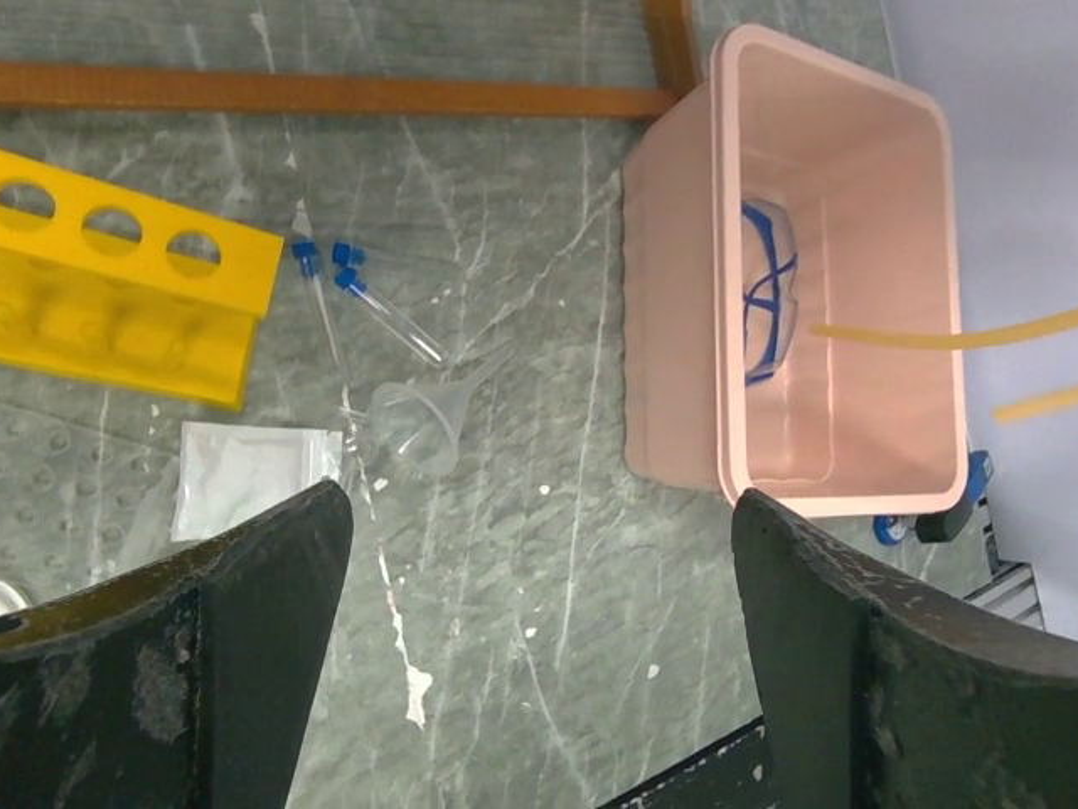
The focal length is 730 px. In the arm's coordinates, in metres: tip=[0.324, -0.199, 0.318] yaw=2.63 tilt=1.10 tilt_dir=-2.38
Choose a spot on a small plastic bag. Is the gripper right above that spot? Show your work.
Small plastic bag: at (246, 464)
Going straight down, the gripper lands at: (286, 497)
Gap right in the picture ≈ -0.025 m
Gap up in the picture ≈ 0.017 m
Picture right, in the arm's axes = (cos(yaw), sin(yaw)) = (cos(2.63), sin(2.63)) = (-0.872, 0.490)
Picture up, in the arm's axes = (-sin(yaw), cos(yaw)) = (-0.490, -0.872)
Move = gap right * picture right + gap up * picture up = -0.025 * (-0.872, 0.490) + 0.017 * (-0.490, -0.872) = (0.013, -0.027) m
New position = tip + move = (0.324, -0.199) + (0.013, -0.027) = (0.337, -0.226) m
Distance to move = sqrt(0.013^2 + (-0.027)^2) = 0.030 m
Lined up (within 0.02 m)? 0.030 >= 0.02, so no
